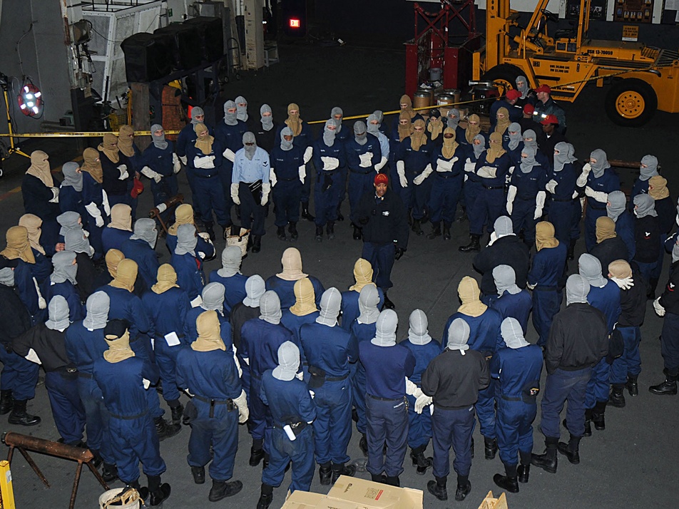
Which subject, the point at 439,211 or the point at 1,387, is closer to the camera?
the point at 1,387

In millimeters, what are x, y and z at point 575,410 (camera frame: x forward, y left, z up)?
(7465, -2186, -1452)

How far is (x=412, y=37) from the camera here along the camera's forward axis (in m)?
24.6

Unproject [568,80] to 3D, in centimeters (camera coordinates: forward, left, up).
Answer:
(1718, -488, 371)

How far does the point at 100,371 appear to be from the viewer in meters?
6.59

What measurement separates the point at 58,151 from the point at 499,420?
11.5 metres

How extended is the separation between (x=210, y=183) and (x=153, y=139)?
104cm

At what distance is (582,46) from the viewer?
16.9 m

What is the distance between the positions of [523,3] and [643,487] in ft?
57.0

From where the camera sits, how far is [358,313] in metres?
7.92

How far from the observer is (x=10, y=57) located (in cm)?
1551

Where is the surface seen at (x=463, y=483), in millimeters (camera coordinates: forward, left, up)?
(7215, -1110, -2057)

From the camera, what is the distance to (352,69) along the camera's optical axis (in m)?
21.8

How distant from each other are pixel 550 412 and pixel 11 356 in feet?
17.4

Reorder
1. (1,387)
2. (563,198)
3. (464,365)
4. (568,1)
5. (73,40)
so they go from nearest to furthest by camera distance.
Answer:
(464,365), (1,387), (563,198), (73,40), (568,1)

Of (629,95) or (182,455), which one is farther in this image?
(629,95)

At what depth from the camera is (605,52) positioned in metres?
16.8

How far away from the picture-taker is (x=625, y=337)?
8130mm

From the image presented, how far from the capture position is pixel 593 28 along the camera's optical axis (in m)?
21.1

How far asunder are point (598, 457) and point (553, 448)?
478mm

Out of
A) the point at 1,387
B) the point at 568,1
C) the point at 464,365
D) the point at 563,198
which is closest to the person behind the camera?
the point at 464,365

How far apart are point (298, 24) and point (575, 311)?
18.4 meters
